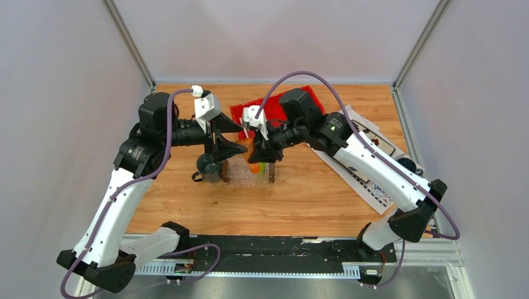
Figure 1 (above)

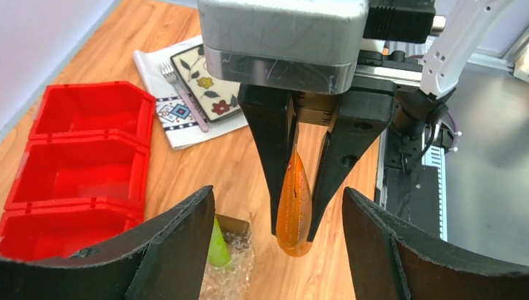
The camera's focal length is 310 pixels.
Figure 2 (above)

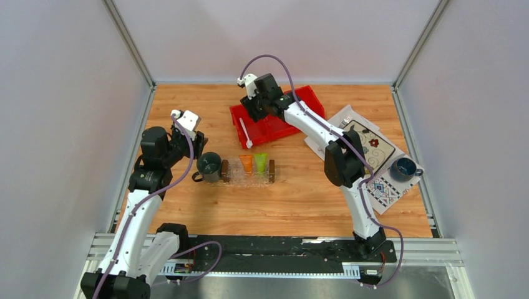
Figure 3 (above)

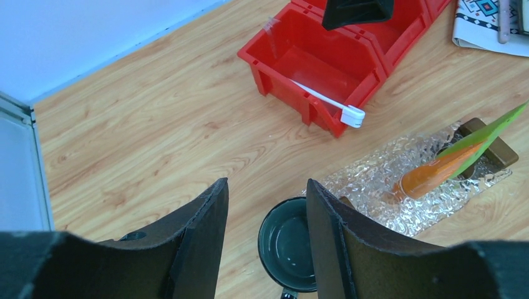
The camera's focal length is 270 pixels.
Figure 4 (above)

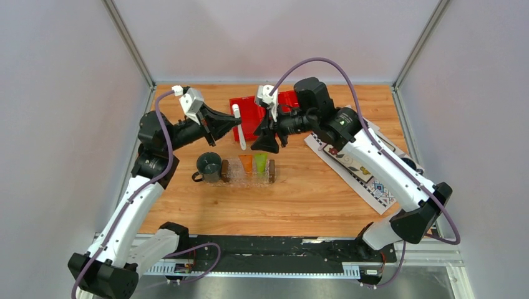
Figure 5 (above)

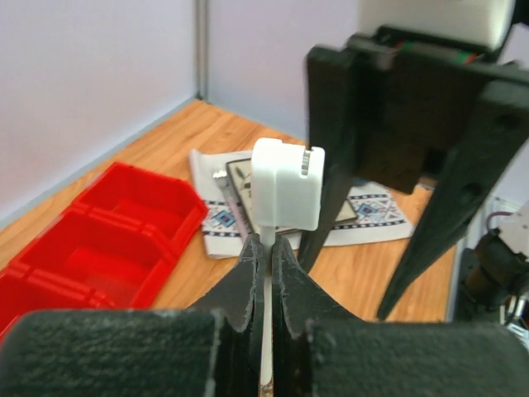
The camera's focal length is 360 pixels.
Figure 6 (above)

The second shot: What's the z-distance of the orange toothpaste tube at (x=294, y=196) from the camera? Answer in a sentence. It's 14.5 cm away.
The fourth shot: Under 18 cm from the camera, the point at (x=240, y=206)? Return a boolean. False
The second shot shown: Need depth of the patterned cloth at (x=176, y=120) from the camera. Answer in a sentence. I'd say 62.6 cm.
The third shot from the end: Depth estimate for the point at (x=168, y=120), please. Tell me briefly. About 45.4 cm.
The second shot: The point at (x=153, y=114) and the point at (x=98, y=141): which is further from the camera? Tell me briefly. The point at (x=153, y=114).
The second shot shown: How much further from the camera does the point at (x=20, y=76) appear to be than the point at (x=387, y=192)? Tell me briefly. About 9.6 cm.
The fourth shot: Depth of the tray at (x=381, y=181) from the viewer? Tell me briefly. About 36.2 cm from the camera.
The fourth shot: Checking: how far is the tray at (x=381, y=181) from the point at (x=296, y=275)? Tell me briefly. About 16.6 cm.
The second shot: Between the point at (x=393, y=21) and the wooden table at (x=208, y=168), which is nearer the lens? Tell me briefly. The point at (x=393, y=21).
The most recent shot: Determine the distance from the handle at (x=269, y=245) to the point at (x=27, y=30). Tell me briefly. 60.9 cm
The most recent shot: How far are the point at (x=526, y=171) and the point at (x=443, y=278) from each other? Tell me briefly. Roughly 33.0 cm in a straight line.
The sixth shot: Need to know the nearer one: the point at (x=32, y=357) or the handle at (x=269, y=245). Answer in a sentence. It looks like the point at (x=32, y=357) is nearer.
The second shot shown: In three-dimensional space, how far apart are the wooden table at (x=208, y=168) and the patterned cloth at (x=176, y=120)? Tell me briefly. About 12.2 cm, straight-line.
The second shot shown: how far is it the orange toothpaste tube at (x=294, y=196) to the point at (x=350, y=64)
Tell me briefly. Straight line: 8.1 cm.
